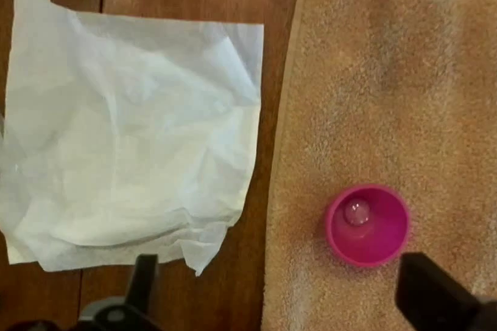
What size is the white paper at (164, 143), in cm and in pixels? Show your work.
Real size ≈ 19.0 cm
Endpoints: (5, 129), (255, 152)
Apparent size = √((255 - 5)² + (152 - 129)²) = 251 px
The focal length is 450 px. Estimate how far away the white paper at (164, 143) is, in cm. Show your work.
Depth = focal length · real size / apparent size = 450 · 19.0 / 251 = 34.1 cm
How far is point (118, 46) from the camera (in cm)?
30.4
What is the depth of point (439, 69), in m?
0.32
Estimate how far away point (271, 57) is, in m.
0.33
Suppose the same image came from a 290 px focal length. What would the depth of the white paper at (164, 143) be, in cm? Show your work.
Depth = focal length · real size / apparent size = 290 · 19.0 / 251 = 22.0 cm
